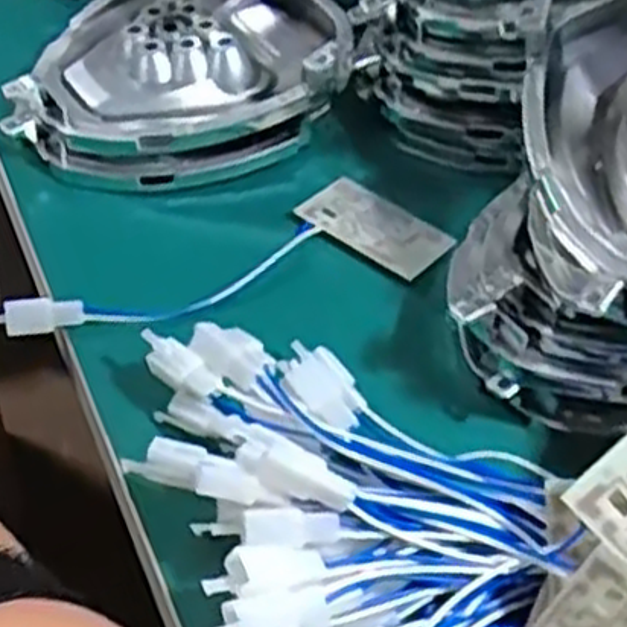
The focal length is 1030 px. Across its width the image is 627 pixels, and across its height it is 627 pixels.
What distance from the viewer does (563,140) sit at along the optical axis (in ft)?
1.289

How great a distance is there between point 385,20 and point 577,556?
10.54 inches

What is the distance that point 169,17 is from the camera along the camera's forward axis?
0.476 m

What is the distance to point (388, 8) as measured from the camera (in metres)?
0.470

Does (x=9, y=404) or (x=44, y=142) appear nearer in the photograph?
(x=44, y=142)

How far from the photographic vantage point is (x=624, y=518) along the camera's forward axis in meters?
0.303

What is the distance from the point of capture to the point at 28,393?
1225 mm

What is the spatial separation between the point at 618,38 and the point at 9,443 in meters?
0.946

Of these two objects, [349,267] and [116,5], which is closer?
[349,267]

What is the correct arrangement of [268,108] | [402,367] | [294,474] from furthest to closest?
[268,108]
[402,367]
[294,474]

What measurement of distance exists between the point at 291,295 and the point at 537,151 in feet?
0.359

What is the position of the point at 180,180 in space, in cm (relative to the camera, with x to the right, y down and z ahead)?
(-5.9, -5.9, 45.6)

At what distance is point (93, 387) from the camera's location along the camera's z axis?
383 millimetres

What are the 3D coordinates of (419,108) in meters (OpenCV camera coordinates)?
(0.046, -0.091, 0.477)

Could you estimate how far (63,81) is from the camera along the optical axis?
47.1 centimetres

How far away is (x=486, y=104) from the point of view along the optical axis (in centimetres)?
46.6

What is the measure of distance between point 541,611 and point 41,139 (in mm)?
287

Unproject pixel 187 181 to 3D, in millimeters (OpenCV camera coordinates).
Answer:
(-56, -58, 458)

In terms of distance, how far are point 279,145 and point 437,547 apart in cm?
21.4

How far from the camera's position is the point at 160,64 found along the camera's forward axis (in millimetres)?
457

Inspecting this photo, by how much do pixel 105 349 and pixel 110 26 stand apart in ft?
0.586

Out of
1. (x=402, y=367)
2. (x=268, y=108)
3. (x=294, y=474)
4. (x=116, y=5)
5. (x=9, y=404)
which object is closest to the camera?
(x=294, y=474)

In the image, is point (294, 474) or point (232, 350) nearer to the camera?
point (294, 474)
